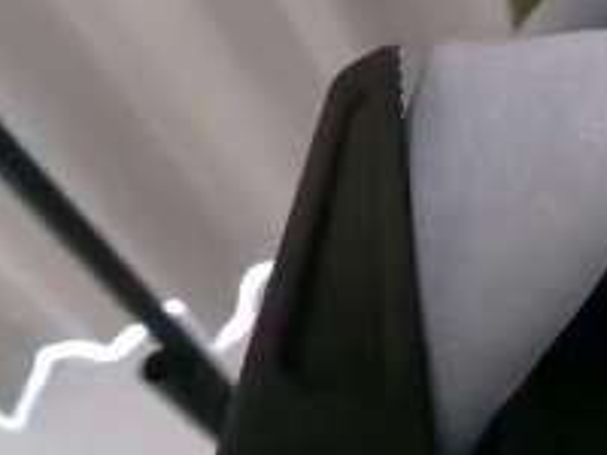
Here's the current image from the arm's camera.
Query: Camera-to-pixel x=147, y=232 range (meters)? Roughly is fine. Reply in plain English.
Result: The distance from the camera to pixel x=147, y=232 is 1.5 metres.
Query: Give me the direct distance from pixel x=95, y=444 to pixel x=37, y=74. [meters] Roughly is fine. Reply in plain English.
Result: From pixel x=95, y=444 to pixel x=37, y=74 it is 0.7 metres.
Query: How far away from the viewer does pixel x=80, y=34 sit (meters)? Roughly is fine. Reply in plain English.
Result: In camera coordinates, pixel x=80, y=34 has a depth of 1.2 metres.
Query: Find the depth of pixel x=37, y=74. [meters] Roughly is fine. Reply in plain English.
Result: The distance between the lens and pixel x=37, y=74 is 1.2 metres.
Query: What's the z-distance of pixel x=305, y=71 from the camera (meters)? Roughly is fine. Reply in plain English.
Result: Pixel x=305, y=71 appears at a camera distance of 1.3 metres.
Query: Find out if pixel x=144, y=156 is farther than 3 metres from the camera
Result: no
